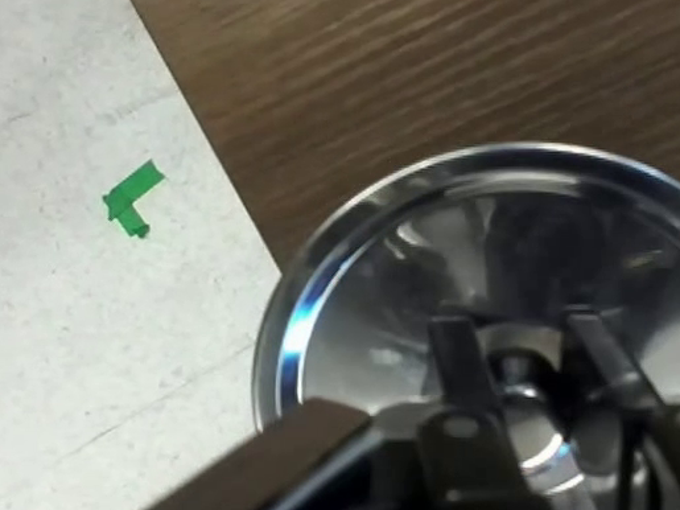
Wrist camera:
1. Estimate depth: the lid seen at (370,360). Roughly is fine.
Looks like 183 mm.
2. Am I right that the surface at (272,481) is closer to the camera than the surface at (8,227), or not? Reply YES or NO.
YES
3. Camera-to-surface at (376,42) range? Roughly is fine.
Looks like 214 mm.
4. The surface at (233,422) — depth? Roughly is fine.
About 1032 mm.
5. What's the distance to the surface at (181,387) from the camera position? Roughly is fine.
About 1033 mm.
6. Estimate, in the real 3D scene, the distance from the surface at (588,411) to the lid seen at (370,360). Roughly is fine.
About 45 mm apart.
